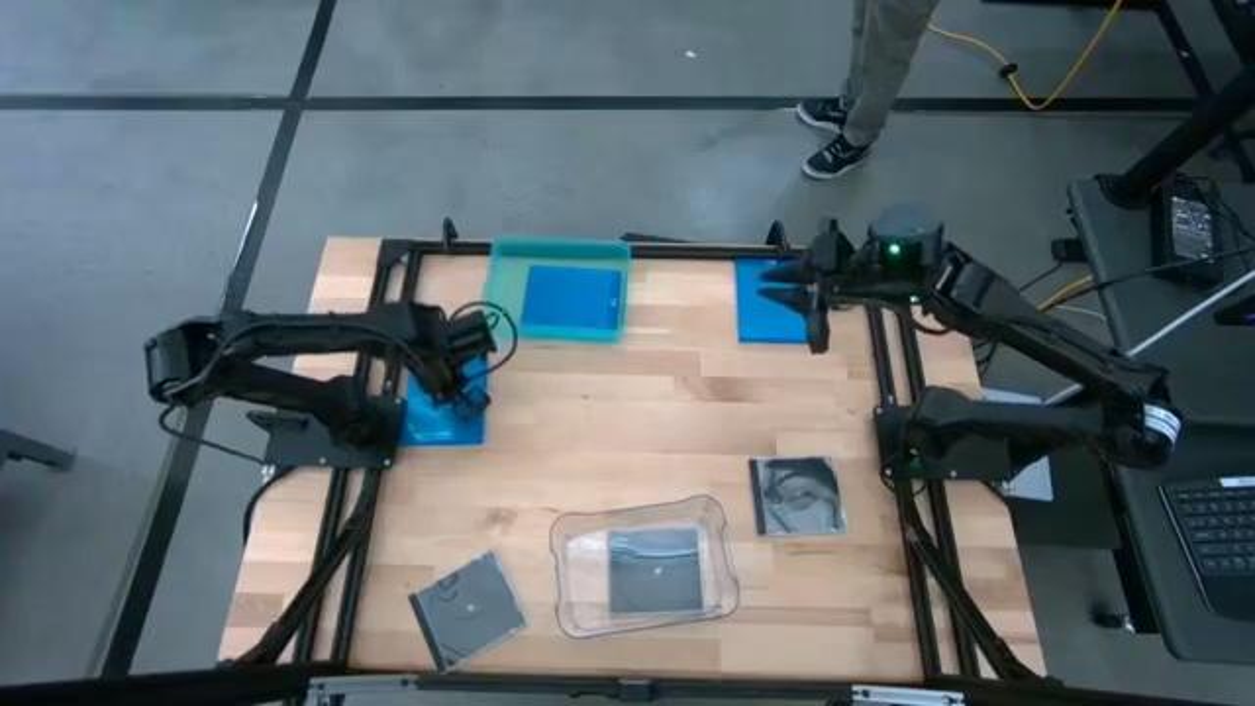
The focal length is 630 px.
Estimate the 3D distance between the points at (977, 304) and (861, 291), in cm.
12.7
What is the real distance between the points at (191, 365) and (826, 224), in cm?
77.7
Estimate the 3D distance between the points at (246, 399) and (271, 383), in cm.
3.4
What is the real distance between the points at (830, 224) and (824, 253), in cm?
9.6
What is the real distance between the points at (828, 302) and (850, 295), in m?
0.03
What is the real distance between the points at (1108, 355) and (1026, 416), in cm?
16.0
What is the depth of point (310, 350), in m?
0.75
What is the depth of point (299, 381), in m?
0.85
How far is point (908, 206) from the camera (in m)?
0.70
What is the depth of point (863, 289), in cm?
76.1
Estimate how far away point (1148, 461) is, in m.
0.70
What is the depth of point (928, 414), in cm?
91.0
